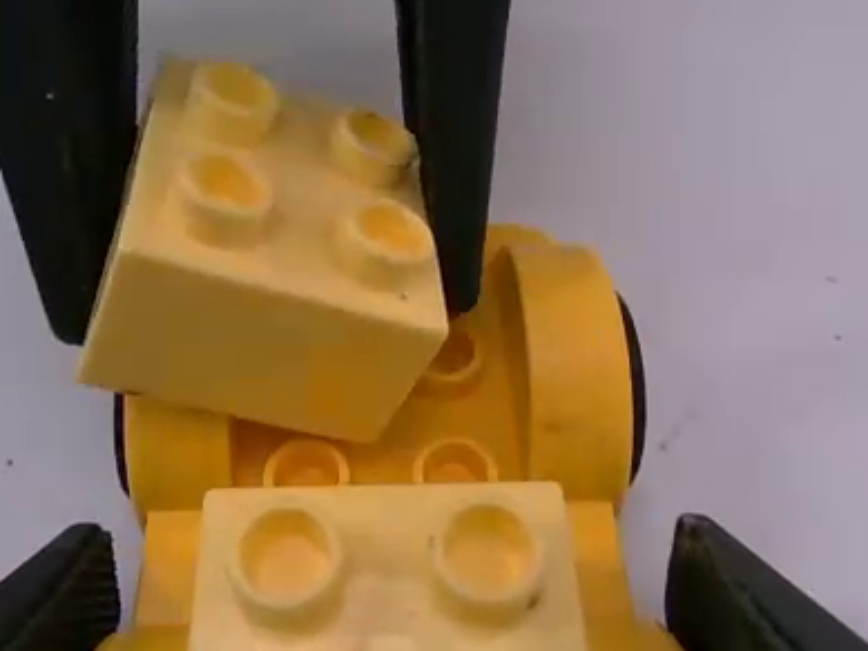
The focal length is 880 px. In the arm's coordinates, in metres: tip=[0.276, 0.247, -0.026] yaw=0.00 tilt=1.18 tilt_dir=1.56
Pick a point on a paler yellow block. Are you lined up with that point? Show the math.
Paler yellow block: pixel (273, 295)
Going straight down, the gripper lands at: (388, 571)
Offset right in the image ≈ -0.011 m
Offset up in the image ≈ 0.013 m
Image right, in the arm's axes = (cos(yaw), sin(yaw)) = (cos(0.00), sin(0.00)) = (1.000, 0.000)
Image up, in the arm's axes = (-sin(yaw), cos(yaw)) = (0.000, 1.000)
Move = offset right * image right + offset up * image up = -0.011 * (1.000, 0.000) + 0.013 * (0.000, 1.000) = (-0.011, 0.013) m
New position = tip + move = (0.276, 0.247) + (-0.011, 0.013) = (0.265, 0.260) m
Length of the move = sqrt((-0.011)^2 + 0.013^2) = 0.017 m
Lined up (within 0.02 m)? 0.017 < 0.02, so yes
